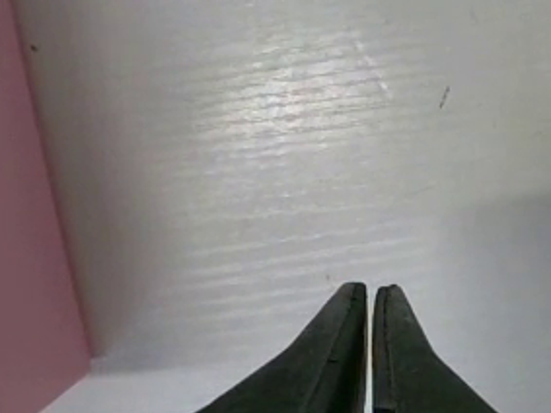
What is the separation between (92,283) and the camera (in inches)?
9.05

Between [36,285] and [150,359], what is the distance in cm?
3.9

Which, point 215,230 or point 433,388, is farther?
point 215,230

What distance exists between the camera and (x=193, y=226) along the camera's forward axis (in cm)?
21.7

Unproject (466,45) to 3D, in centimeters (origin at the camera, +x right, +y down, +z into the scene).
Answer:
(4.7, -4.0, 18.6)

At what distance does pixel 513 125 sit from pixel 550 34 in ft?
0.079

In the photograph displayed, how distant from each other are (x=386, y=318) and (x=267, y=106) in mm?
98

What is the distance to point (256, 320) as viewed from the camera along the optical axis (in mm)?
217

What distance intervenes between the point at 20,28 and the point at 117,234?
62 mm

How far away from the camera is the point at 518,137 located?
0.611ft

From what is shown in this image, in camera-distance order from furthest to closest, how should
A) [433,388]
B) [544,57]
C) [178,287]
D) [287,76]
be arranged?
[178,287]
[287,76]
[544,57]
[433,388]

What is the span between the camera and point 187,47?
0.208m

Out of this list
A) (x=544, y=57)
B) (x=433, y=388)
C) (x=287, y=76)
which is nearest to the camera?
(x=433, y=388)

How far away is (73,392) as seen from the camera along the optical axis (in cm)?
23.9

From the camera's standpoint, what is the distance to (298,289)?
0.212 metres

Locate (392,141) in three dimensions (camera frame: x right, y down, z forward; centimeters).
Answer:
(3.0, -1.7, 19.6)

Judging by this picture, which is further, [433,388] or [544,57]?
[544,57]

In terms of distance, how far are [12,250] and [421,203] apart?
0.105 metres

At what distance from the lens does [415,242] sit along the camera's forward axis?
0.654 ft

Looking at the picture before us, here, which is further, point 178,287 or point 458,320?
point 178,287

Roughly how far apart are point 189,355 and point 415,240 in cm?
7.4

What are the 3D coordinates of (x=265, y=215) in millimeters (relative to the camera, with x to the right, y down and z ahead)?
(-2, 2, 210)

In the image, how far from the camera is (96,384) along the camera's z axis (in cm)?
23.6
